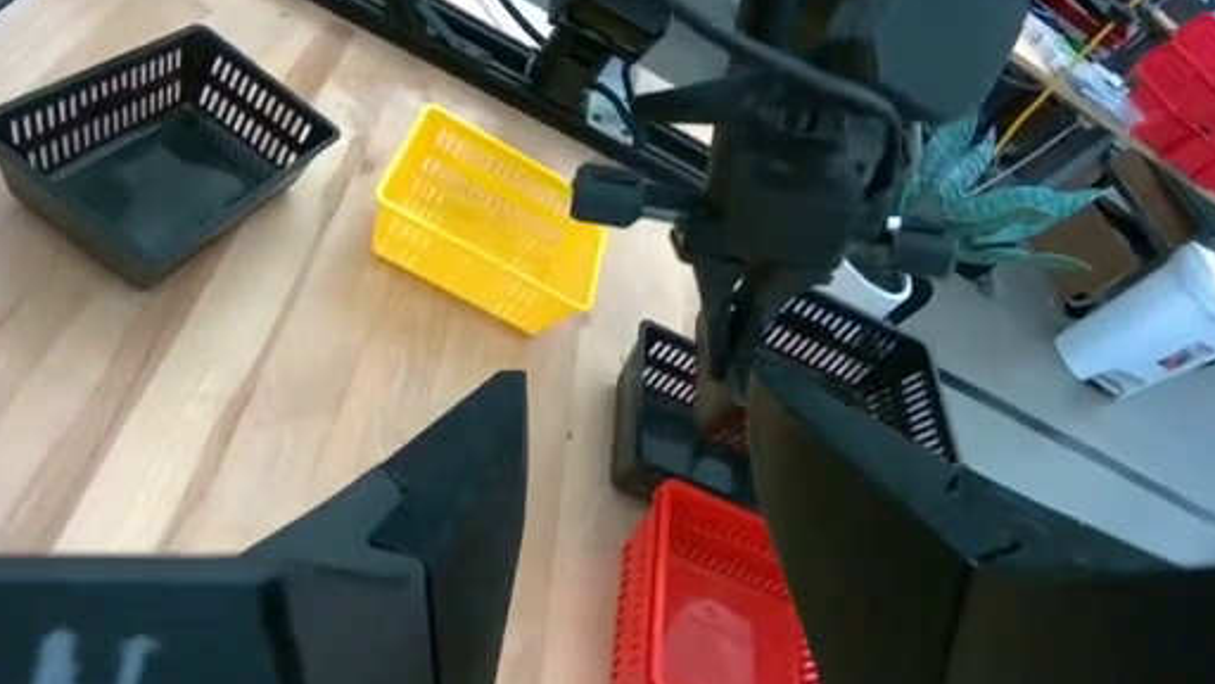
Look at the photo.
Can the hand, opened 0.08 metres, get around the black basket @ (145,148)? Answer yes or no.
No.
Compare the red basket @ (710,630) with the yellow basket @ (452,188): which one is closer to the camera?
The red basket.
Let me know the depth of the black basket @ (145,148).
0.458 metres.
